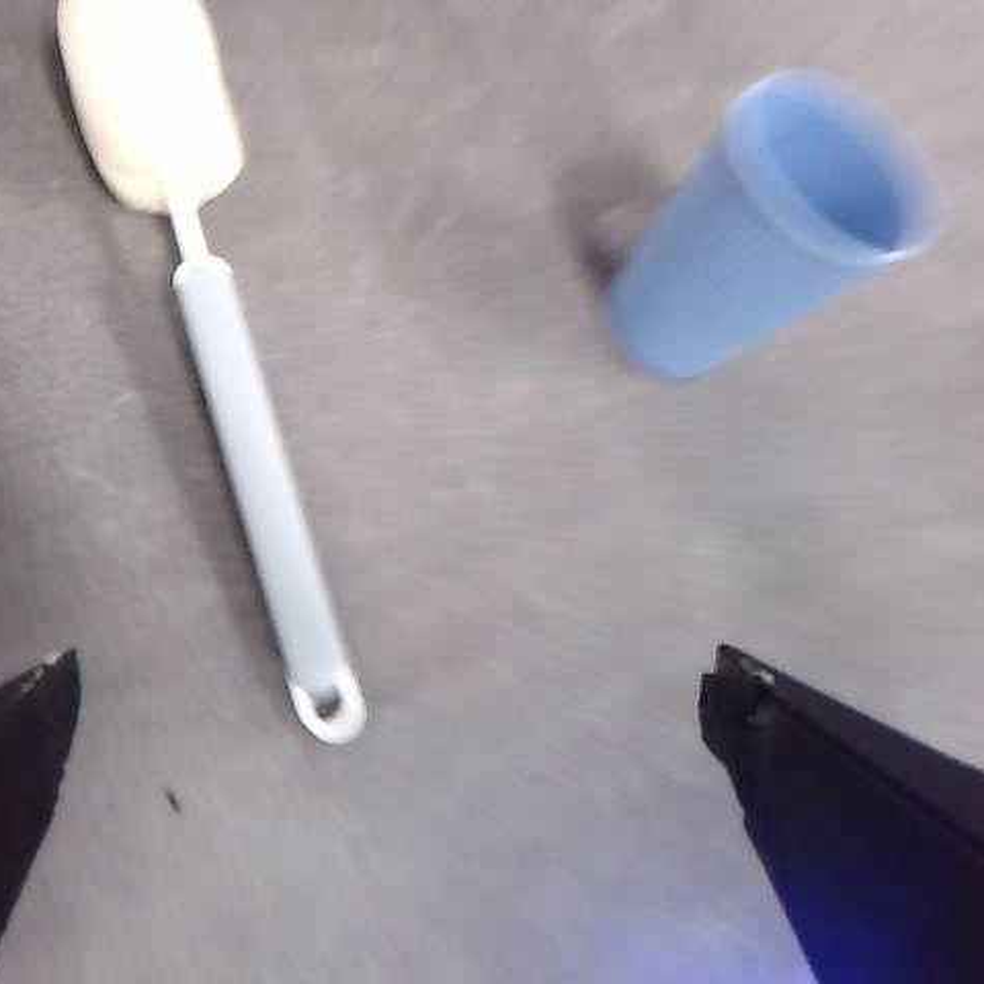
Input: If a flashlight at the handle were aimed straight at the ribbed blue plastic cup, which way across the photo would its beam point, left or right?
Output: Right.
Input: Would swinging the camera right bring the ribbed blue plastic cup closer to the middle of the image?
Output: Yes.
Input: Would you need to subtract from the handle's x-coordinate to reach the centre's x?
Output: No.
